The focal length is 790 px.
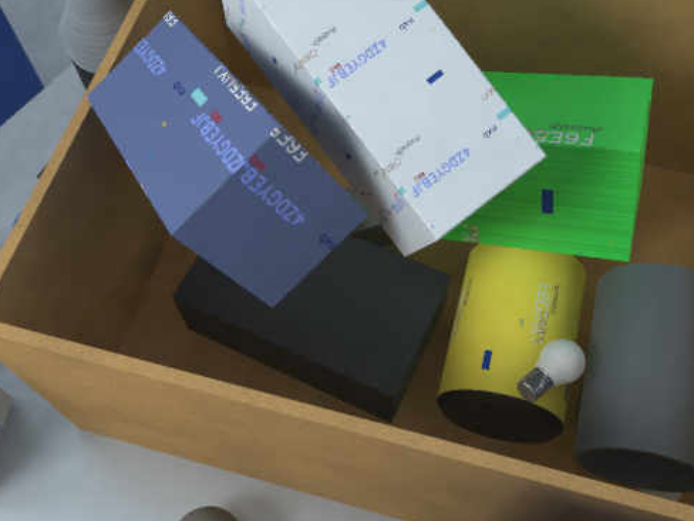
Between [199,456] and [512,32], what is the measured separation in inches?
13.03

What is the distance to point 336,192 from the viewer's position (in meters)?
0.359

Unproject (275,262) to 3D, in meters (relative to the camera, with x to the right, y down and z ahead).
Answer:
(-0.033, 0.001, 0.365)

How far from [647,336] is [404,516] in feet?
0.564

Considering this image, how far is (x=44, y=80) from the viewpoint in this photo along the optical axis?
1654 millimetres

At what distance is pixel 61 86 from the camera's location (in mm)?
640

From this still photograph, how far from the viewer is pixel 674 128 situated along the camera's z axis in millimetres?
550

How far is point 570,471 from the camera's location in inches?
19.24

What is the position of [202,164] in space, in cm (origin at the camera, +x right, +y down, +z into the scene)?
(-6.2, -4.1, 33.7)

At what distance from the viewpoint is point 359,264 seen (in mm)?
497

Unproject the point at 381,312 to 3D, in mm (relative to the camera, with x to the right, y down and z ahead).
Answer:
(21, 31, 482)

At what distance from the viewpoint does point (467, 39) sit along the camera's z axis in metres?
0.527

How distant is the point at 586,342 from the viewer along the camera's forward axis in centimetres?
52.7

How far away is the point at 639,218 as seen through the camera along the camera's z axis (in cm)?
57.0
